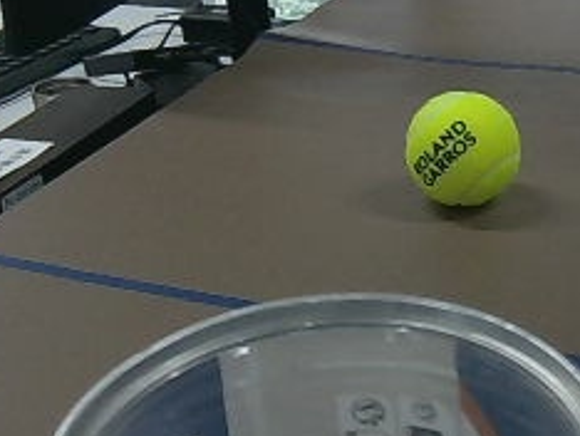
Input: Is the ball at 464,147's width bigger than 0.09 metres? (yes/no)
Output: No.
